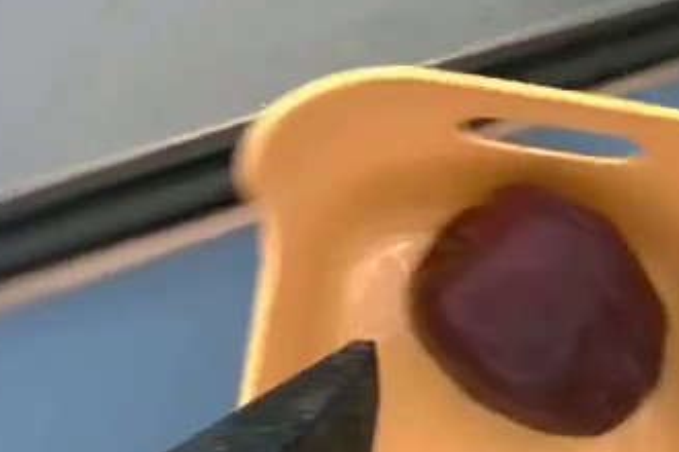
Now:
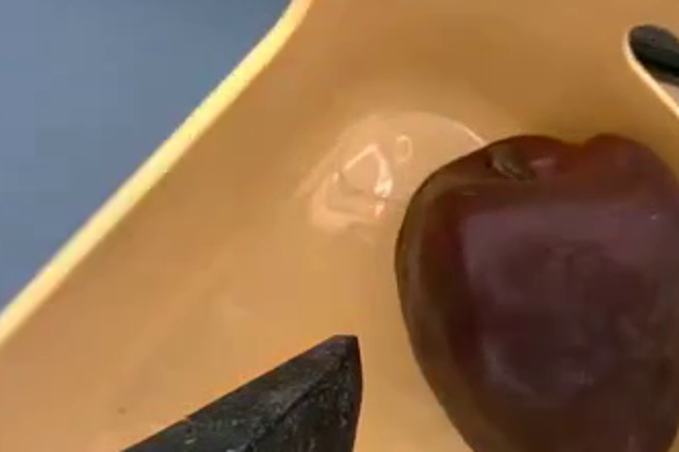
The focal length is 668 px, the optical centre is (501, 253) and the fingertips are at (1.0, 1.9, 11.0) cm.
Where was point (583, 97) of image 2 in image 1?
[466, 171]
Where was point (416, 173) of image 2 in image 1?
[405, 278]
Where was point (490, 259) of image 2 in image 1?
[465, 313]
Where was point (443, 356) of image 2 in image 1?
[484, 390]
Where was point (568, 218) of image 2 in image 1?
[496, 261]
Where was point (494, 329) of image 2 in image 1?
[493, 354]
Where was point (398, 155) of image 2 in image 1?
[387, 274]
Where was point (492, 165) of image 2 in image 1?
[441, 250]
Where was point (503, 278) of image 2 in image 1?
[478, 320]
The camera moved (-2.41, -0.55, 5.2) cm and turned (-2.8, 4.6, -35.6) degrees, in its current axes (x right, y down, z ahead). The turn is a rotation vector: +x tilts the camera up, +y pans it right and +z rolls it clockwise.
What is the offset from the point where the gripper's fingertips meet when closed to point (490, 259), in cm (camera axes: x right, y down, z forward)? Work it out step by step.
Same point in image 1: (465, 313)
Lens distortion: small
With the camera's turn undone = (465, 313) rotated by (2.8, -4.6, 35.6) degrees = (396, 234)
Disparity in x = 396 - 490 = -94 px
Pixels from centre = 396 - 501 = -105 px
Depth = (focal length * move right - pixels from centre * move ahead) / disparity = (668 * (-2.41) - (-105) * 5.2) / (-94) = (-1609.88 - (-546)) / (-94) = -1063.88 / (-94) = 11.3 cm
Right of the camera = (x - centre x) * depth / focal length = (490 - 501) * 11.3 / 668 = -0.2 cm
Down from the camera = (y - centre y) * depth / focal length = (259 - 253) * 11.3 / 668 = 0.1 cm
Offset = (right, down, depth) - fingertips = (-0.2, 0.1, 11.3) - (1.0, 1.9, 11.0) = (-1.2, -1.8, 0.3) cm
Between the fingers? maybe
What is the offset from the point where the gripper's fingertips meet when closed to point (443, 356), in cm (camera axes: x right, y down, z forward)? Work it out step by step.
Same point in image 1: (484, 390)
Lens distortion: small
With the camera's turn undone = (484, 390) rotated by (2.8, -4.6, 35.6) degrees = (367, 308)
Disparity in x = 367 - 443 = -76 px
Pixels from centre = 367 - 501 = -134 px
Depth = (focal length * move right - pixels from centre * move ahead) / disparity = (668 * (-2.41) - (-134) * 5.2) / (-76) = (-1609.88 - (-696.8)) / (-76) = -913.08 / (-76) = 12.0 cm
Right of the camera = (x - centre x) * depth / focal length = (443 - 501) * 12.0 / 668 = -1.0 cm
Down from the camera = (y - centre y) * depth / focal length = (356 - 253) * 12.0 / 668 = 1.9 cm
Offset = (right, down, depth) - fingertips = (-1.0, 1.9, 12.0) - (1.0, 1.9, 11.0) = (-2.0, 0.0, 1.0) cm
Between the fingers? maybe
